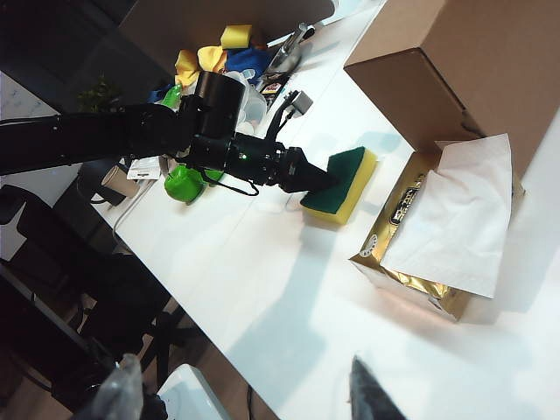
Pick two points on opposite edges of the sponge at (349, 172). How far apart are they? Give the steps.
Real size ≈ 11.0 cm
Opposite edges: (319, 218), (366, 148)
Apparent size = √((366 − 319)² + (218 − 148)²) = 84 px
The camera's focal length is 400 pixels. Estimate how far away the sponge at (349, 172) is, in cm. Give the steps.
Depth = focal length × real size / apparent size = 400 × 11.0 / 84 = 52.4 cm
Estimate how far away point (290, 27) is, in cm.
100.2
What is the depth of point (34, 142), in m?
0.398
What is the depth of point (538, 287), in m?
0.306
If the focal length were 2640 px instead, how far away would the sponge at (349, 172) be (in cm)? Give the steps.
Depth = focal length × real size / apparent size = 2640 × 11.0 / 84 = 345.7 cm
